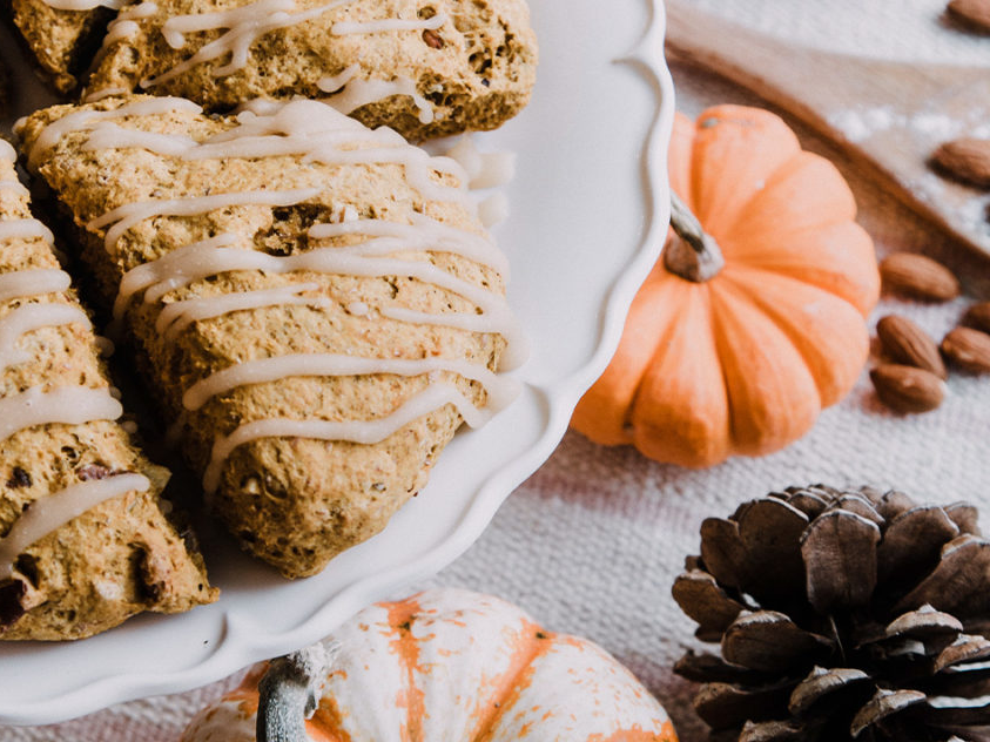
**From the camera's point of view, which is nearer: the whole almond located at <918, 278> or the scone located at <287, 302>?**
the scone

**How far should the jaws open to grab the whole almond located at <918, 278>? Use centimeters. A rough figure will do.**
roughly 1 cm

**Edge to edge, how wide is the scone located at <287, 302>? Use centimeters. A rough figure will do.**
roughly 7 cm

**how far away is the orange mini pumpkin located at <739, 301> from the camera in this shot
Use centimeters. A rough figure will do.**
roughly 38 cm

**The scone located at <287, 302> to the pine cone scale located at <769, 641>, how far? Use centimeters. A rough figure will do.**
roughly 13 cm

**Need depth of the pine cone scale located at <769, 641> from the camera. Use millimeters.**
roughly 335 mm

